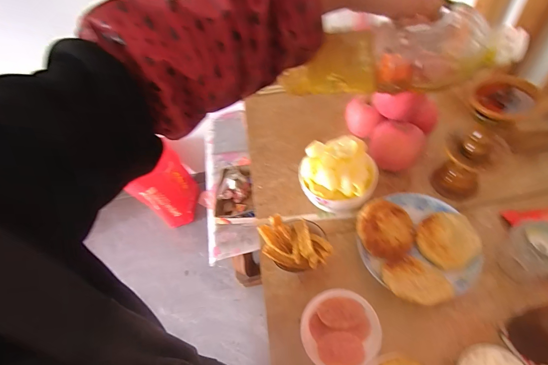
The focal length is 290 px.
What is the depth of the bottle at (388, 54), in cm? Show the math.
Edges: (277, 84), (522, 29)
Real size ≈ 30.8 cm
Size in pixels = √((522 − 277)² + (84 − 29)²) = 251 px
Depth = focal length × real size / size in pixels = 290 × 30.8 / 251 = 35.6 cm
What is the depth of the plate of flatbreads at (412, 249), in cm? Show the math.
Edges: (357, 245), (482, 245)
Real size ≈ 19.1 cm
Size in pixels = 482 − 357 = 125 px
Depth = focal length × real size / size in pixels = 290 × 19.1 / 125 = 44.3 cm
